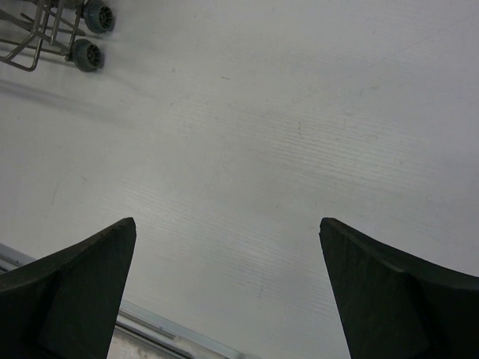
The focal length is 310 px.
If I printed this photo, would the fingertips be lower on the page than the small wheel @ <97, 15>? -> Yes.
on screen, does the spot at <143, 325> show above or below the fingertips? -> Below.
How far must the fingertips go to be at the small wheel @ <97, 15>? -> 31.3 centimeters.
